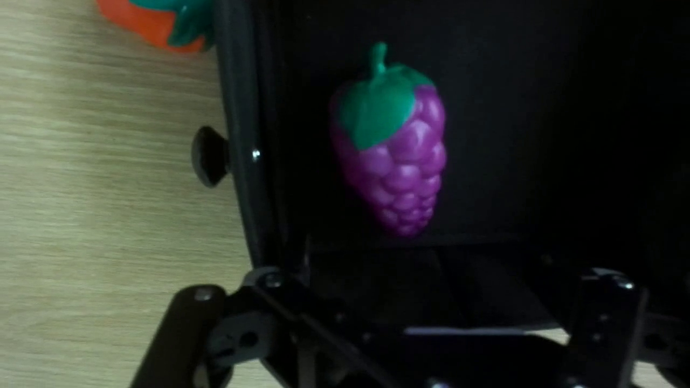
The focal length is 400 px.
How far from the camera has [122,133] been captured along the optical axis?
0.182 m

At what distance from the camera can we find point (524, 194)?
206mm

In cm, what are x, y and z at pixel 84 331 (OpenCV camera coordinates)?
(-15.0, 7.8, 22.9)

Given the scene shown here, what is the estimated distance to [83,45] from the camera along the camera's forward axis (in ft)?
0.540

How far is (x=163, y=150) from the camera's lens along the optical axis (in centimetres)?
18.6

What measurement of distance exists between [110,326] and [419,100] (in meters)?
0.213

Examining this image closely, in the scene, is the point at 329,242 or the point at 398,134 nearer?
the point at 398,134

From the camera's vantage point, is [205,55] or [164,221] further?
[164,221]

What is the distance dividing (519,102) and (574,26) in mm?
38

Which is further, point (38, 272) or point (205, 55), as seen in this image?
point (38, 272)

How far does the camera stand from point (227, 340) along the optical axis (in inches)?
4.35

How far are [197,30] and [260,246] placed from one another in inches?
2.98

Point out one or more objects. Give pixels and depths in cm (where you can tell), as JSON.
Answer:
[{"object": "small dark knob", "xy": [209, 157]}, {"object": "purple toy grapes", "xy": [395, 156], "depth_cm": 15.1}]

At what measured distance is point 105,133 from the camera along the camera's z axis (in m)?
0.181

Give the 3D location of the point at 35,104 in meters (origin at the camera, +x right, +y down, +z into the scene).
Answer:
(-0.136, -0.040, 0.173)

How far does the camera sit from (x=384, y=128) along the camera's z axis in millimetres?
147

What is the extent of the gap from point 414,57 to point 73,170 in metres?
0.167

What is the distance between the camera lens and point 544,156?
0.650 feet
